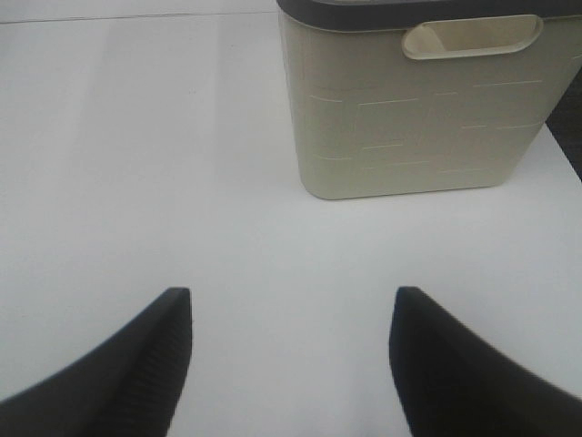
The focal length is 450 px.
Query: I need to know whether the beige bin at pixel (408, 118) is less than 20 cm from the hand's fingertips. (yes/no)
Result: no
